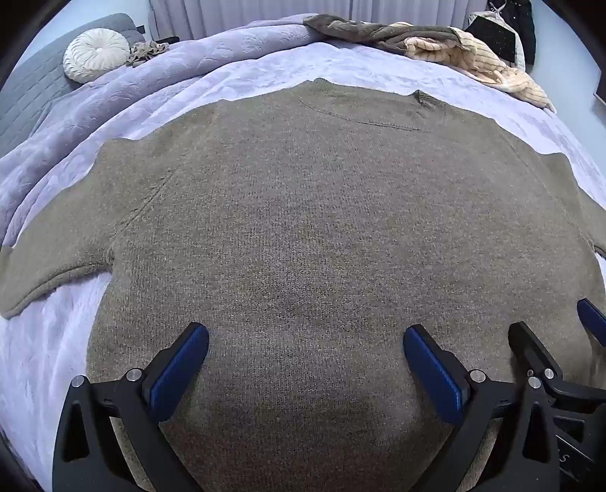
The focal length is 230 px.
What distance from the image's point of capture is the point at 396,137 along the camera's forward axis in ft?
0.521

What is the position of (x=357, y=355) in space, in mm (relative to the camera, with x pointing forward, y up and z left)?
(85, -38, -21)

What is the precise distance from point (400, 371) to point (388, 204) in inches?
3.48

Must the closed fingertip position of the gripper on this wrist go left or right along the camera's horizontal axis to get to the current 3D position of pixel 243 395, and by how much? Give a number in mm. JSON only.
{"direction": "left", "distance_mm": 24}

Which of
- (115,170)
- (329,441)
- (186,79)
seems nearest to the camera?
(329,441)

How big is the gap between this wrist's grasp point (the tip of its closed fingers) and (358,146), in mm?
123

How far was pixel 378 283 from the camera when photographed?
0.102m

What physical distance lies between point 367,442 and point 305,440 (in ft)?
0.082

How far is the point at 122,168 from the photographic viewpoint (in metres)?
0.141

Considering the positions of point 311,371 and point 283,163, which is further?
point 283,163

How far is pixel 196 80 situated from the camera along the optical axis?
0.911ft

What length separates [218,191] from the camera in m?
0.128

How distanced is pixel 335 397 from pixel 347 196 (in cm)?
10.3

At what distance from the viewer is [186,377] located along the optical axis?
0.245ft

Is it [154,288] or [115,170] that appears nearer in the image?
[154,288]

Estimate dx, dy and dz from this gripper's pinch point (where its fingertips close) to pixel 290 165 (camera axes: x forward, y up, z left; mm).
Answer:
(10, 94, 9)

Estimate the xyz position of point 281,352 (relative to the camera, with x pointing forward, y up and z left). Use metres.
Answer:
(0.087, -0.037, 0.009)

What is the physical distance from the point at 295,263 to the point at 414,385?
0.254 feet

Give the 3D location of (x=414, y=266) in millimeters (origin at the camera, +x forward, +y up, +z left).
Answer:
(104, -4, -53)

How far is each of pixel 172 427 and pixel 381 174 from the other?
0.180m

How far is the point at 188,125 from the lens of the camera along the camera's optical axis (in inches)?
6.77

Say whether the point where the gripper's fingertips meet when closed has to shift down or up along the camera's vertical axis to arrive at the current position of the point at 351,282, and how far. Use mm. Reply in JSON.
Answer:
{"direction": "up", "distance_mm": 24}

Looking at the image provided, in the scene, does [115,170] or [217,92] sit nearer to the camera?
[115,170]

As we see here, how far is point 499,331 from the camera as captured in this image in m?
0.083

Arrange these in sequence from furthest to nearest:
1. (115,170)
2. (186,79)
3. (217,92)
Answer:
(186,79) → (217,92) → (115,170)

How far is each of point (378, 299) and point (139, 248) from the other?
0.129 meters

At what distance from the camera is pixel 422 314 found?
0.091 metres
